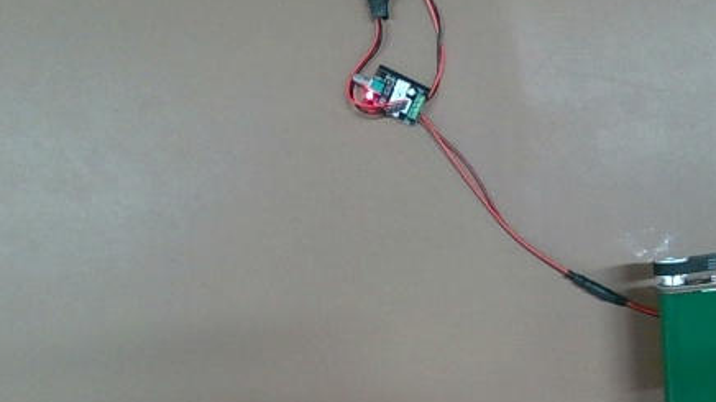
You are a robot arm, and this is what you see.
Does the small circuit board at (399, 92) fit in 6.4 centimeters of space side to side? Yes
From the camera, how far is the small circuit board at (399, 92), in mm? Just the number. 543
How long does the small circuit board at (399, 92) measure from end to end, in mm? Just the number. 50
